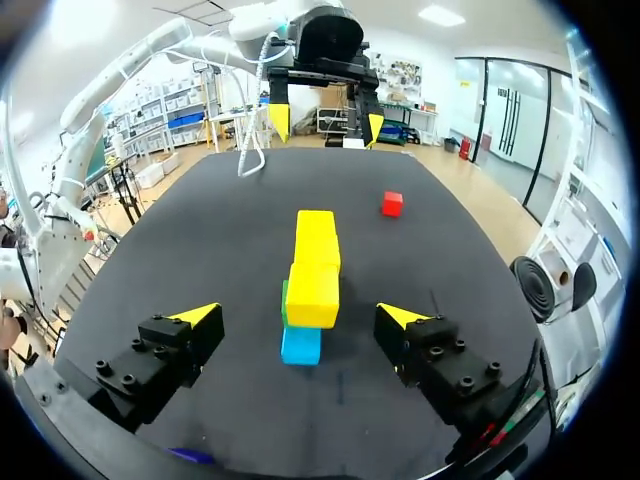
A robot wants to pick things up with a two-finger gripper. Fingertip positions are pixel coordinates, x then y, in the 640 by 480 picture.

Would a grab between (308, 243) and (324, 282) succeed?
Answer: No

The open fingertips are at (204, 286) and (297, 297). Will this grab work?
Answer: No

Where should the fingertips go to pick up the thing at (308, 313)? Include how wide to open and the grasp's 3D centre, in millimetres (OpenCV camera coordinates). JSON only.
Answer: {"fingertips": [[283, 274], [349, 277]], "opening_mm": 52, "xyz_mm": [8, 34, 162]}

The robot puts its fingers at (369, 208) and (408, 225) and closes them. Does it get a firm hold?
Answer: No

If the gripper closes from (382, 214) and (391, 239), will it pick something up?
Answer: No

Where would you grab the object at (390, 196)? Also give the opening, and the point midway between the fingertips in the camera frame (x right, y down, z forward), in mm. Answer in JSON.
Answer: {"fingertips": [[375, 204], [405, 210]], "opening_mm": 52, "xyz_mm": [141, -42, 331]}

